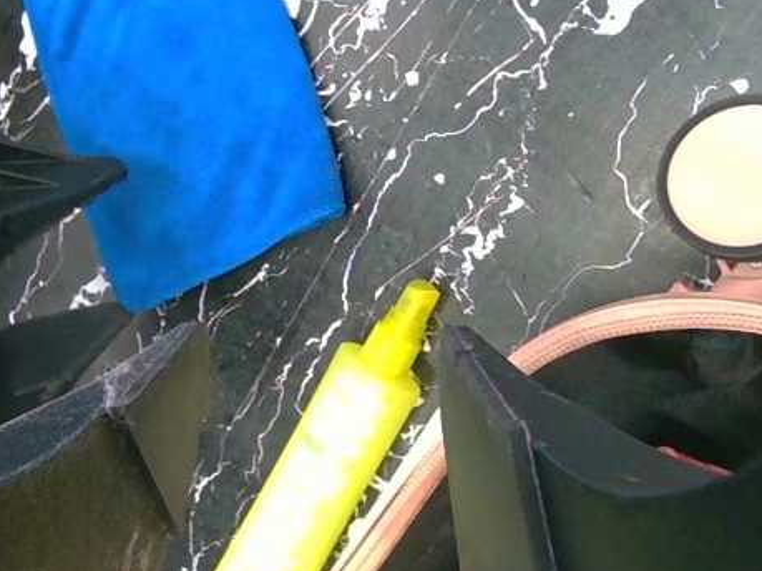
Prompt: The round compact at (757, 181): how far in front of the fingers, along the direction the hand points? Use cm.
Response: About 7.8 cm

Prompt: What is the projected distance from the fingertips to the blue towel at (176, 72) along the approach direction? Use cm.
Response: About 23.6 cm

Prompt: how far left or right do the fingers have to go to be in line with the blue towel
Use cm.
Response: Left by 8.4 cm

Prompt: Does reaching the round compact at (757, 181) mean moving the hand left or right?
Response: Right

